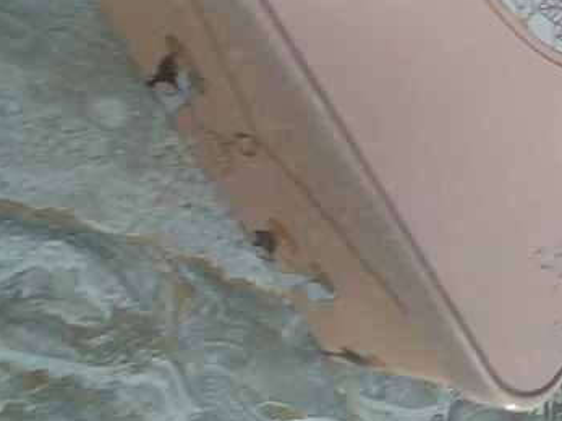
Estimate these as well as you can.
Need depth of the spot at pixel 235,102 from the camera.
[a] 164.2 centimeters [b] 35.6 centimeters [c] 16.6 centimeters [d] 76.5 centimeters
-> c
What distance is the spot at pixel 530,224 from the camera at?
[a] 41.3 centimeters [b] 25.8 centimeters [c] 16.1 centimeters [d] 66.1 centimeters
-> c
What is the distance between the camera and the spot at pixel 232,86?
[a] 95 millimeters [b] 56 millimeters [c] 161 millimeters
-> c
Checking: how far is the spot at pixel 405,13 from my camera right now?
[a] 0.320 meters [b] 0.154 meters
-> b
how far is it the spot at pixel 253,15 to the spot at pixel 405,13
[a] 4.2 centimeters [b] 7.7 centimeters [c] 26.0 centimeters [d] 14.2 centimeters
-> a
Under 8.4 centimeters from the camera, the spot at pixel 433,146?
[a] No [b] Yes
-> a
